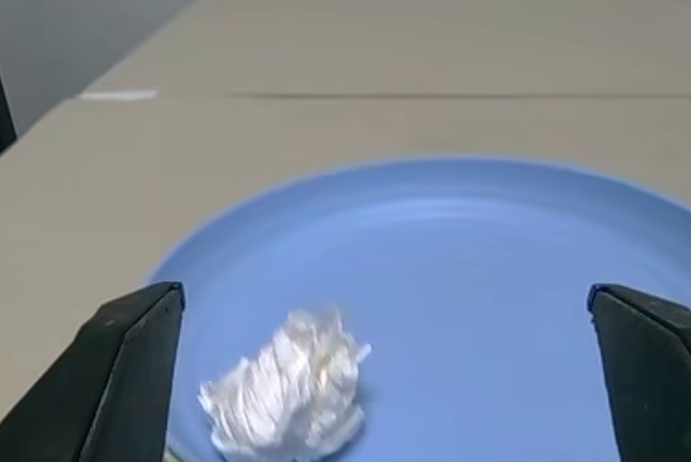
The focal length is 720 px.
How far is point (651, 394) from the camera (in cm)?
10.2
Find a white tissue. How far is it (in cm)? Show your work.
Position in the image: (285, 409)
Edges: (224, 455), (359, 345)
Span in pixels = sqrt((359 - 224)**2 + (455 - 345)**2) = 174 px
True span ~ 4.4 cm
Depth = focal length * true span / span in pixels = 720 * 4.4 / 174 = 18.2 cm
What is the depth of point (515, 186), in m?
0.285
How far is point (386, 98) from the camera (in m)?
0.460
